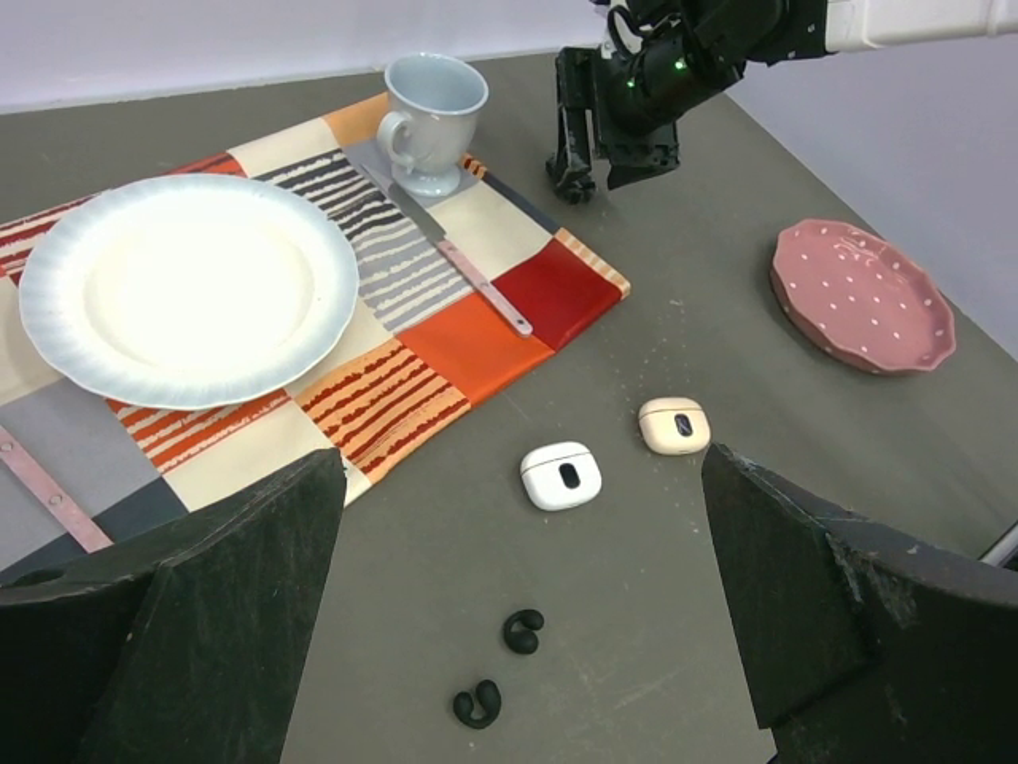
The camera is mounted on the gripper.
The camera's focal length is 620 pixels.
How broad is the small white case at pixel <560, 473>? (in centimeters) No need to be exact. roughly 5 centimeters
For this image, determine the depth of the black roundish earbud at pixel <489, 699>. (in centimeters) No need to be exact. roughly 35 centimeters
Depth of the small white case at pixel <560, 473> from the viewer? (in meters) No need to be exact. roughly 0.42 meters
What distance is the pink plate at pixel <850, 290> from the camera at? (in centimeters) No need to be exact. roughly 63 centimeters
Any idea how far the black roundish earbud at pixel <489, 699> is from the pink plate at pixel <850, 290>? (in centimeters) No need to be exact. roughly 53 centimeters
